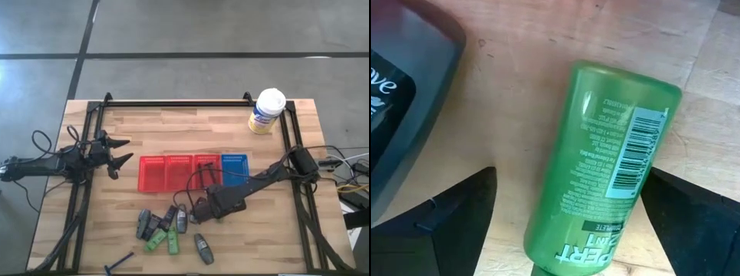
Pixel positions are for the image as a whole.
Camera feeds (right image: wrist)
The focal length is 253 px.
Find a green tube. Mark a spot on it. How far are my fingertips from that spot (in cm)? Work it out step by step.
Where the fingertips would meet: pixel (574, 182), depth ≈ 10.9 cm
Green tube: pixel (608, 177), depth ≈ 8.1 cm
Forward = object depth - fingertip depth = 8.1 - 10.9 = -2.8 cm
Right of the fingertips ≈ 0.8 cm
Down from the fingertips ≈ -0.6 cm
Distance = sqrt(forward^2 + right^2 + down^2) = sqrt((-2.8)^2 + 0.8^2 + (-0.6)^2) = 3.0 cm
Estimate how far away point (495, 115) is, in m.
0.10
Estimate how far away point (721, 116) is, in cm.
10.6
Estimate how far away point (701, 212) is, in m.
0.07
